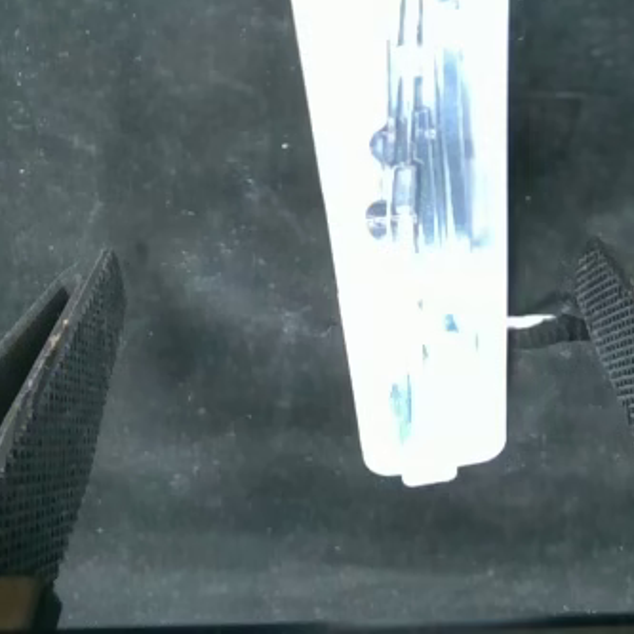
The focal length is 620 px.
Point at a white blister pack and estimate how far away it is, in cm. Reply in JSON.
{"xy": [398, 8], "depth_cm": 10.2}
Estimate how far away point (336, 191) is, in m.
0.117
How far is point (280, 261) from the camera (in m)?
0.136
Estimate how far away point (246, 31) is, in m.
0.112
